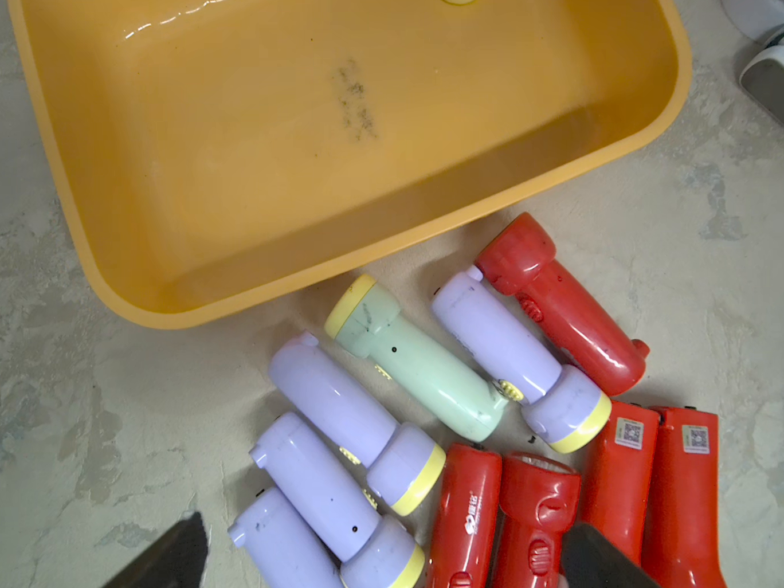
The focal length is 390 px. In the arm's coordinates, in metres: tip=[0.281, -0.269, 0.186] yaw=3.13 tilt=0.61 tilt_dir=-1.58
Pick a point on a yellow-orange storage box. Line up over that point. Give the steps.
Yellow-orange storage box: pixel (332, 143)
Spot straight below the gripper: (391, 454)
Error right in the picture ≈ -0.040 m
Error up in the picture ≈ 0.201 m
Picture right, in the arm's axes = (cos(yaw), sin(yaw)) = (cos(3.13), sin(3.13)) = (-1.000, 0.012)
Picture up, in the arm's axes = (-sin(yaw), cos(yaw)) = (-0.012, -1.000)
Move = error right · picture right + error up · picture up = -0.040 · (-1.000, 0.012) + 0.201 · (-0.012, -1.000) = (0.038, -0.201) m
Goal = tip + move = (0.281, -0.269) + (0.038, -0.201) = (0.319, -0.470) m
Distance to move = √(0.038² + (-0.201)²) = 0.205 m
Lined up already (within 0.02 m)? 0.205 ≥ 0.02, so no
